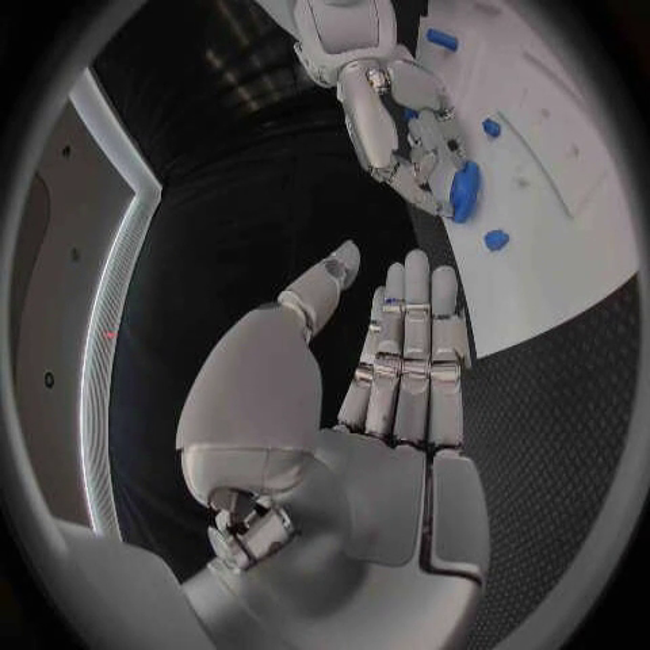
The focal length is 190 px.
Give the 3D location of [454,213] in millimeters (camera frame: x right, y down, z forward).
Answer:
(164, -117, 193)

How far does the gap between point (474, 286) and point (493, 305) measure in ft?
0.131

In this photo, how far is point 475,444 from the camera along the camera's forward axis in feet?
0.618

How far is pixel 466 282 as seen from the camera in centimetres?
21.2

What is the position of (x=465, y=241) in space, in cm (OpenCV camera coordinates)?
(18.6, -9.1, 20.4)

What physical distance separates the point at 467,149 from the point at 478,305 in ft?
0.528

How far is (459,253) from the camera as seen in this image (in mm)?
220

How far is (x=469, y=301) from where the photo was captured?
0.210m

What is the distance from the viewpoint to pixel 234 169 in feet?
3.288

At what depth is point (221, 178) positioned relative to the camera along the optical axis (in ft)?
3.289

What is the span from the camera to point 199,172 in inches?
43.49

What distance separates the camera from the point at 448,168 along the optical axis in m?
0.204

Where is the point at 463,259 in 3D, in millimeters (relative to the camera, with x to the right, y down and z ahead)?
(188, -73, 212)

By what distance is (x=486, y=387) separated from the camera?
17.8cm
